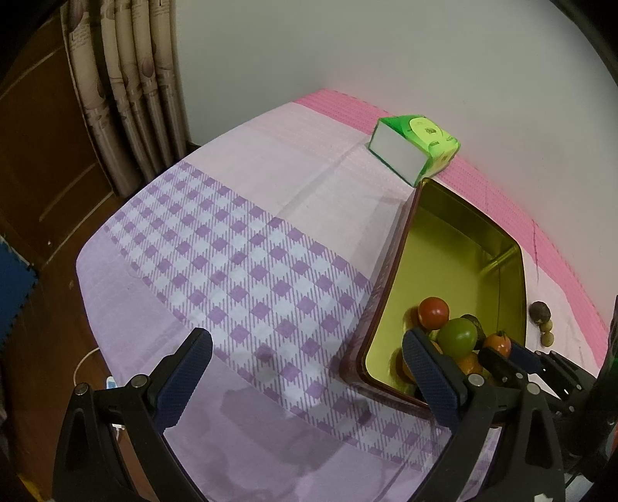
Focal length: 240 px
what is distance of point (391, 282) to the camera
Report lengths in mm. 171
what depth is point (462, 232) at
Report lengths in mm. 274
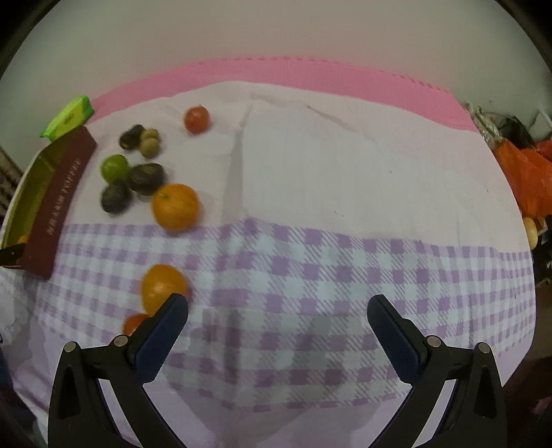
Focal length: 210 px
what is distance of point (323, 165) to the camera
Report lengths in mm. 200
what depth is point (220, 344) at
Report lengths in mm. 128
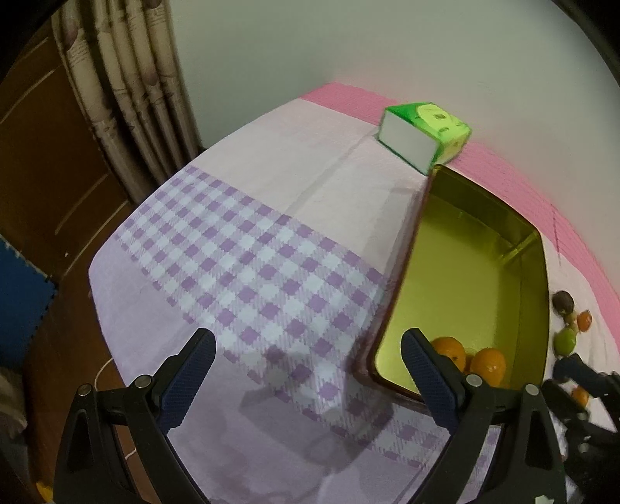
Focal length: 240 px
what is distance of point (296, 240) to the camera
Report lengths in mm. 223
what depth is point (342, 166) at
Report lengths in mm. 279
